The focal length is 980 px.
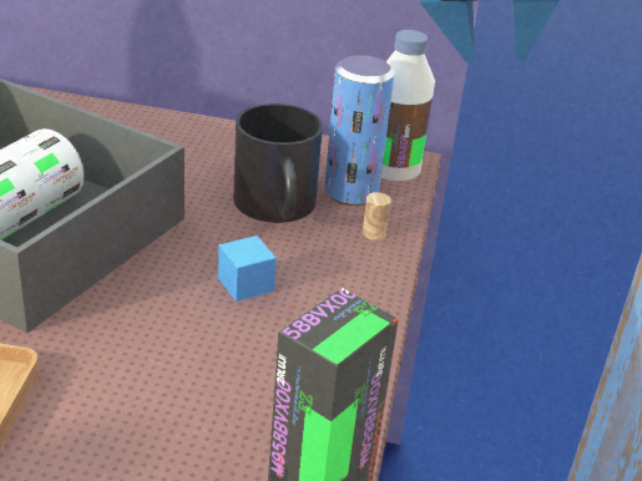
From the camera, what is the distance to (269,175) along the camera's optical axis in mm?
873

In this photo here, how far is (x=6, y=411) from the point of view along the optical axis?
0.66 m

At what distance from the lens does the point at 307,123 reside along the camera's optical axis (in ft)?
3.01

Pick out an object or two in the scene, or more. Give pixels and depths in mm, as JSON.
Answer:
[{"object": "can", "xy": [358, 128], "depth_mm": 885}, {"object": "cylinder", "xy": [377, 216], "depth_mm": 876}, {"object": "cube", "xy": [247, 268], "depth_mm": 786}]

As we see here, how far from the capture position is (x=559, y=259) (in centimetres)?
210.4

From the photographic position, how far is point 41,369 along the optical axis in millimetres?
716

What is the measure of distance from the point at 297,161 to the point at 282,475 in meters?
0.39

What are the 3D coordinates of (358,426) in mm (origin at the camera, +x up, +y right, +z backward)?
(-99, 20, -518)

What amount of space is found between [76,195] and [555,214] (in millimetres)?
1549

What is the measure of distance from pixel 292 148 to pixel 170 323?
0.20 metres

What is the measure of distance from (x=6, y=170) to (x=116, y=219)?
104 mm

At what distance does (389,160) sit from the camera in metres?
0.97

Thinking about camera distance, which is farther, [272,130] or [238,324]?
[272,130]

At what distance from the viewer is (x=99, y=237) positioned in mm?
787

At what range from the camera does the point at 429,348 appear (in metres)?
1.83

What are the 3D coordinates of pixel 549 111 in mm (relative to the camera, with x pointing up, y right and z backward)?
(354, 626, -2701)
